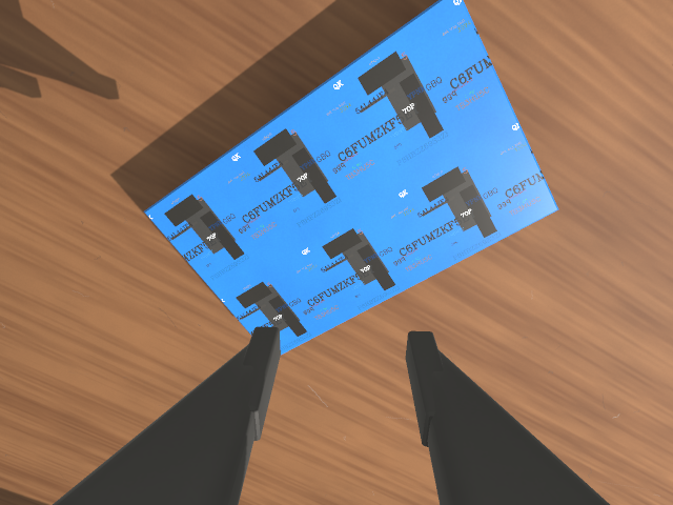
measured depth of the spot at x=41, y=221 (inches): 8.8
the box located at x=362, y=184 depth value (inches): 7.0
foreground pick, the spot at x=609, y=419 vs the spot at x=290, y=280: spot at x=290, y=280
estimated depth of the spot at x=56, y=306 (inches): 9.7
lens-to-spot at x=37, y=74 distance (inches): 7.6
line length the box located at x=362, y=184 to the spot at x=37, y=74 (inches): 6.4
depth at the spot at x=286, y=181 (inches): 7.0
